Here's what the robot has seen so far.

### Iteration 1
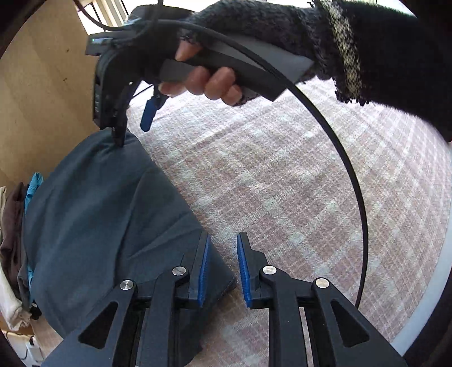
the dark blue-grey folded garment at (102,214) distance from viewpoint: 16 cm

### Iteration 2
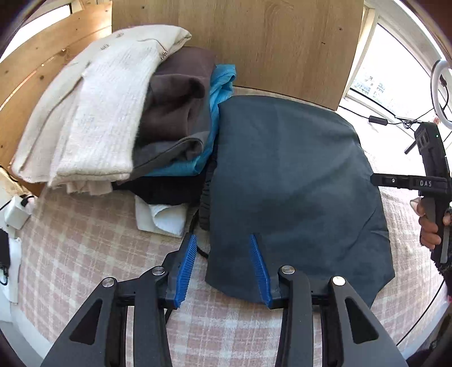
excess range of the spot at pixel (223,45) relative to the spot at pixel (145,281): 21 cm
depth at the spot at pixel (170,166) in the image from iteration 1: 20 cm
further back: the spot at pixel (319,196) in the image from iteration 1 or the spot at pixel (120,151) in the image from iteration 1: the spot at pixel (120,151) in the image from iteration 1
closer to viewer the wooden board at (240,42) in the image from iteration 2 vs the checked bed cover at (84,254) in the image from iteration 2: the checked bed cover
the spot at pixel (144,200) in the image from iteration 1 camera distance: 16 cm
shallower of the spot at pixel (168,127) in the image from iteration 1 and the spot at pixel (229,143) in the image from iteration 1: the spot at pixel (229,143) in the image from iteration 1
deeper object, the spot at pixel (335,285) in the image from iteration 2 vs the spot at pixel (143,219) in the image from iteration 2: the spot at pixel (143,219) in the image from iteration 2
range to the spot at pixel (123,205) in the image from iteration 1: 16 cm
